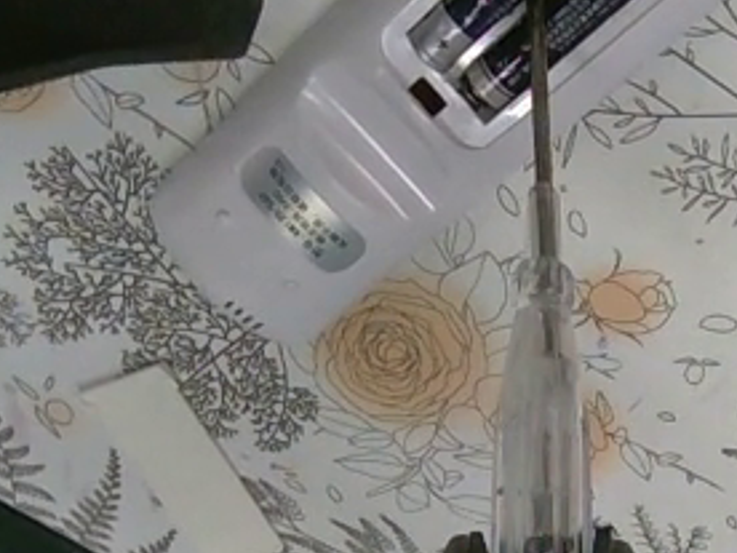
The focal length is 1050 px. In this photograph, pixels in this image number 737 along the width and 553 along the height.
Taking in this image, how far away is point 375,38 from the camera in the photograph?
20.2 cm

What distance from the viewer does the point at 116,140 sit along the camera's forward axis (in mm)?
244

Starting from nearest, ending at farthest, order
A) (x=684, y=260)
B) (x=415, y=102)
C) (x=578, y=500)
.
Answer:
(x=578, y=500), (x=415, y=102), (x=684, y=260)

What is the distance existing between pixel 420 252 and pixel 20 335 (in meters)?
0.103

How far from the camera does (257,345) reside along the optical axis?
25.9cm

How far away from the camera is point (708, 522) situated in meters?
0.251

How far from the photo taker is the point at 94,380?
0.898 ft

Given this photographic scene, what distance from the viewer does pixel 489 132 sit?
0.662 ft

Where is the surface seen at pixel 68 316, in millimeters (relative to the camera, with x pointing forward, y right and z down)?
(267, -70, 11)

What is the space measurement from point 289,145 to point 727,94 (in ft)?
0.285

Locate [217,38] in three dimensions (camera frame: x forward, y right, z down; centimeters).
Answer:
(18.4, -2.3, -3.8)

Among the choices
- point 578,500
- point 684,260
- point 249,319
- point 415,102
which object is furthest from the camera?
point 249,319

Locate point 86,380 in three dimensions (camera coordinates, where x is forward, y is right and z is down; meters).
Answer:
(0.274, -0.068, 0.027)

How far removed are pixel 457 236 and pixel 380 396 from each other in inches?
1.86

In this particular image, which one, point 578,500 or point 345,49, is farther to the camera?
point 345,49

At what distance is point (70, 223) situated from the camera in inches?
10.04

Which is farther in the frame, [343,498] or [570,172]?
[343,498]

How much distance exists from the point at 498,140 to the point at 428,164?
0.047ft

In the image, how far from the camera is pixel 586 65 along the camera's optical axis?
193 mm

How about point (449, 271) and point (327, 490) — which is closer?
point (449, 271)

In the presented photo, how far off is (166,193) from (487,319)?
73mm

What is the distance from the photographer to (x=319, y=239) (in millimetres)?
218

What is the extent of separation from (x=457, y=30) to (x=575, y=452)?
0.289 ft
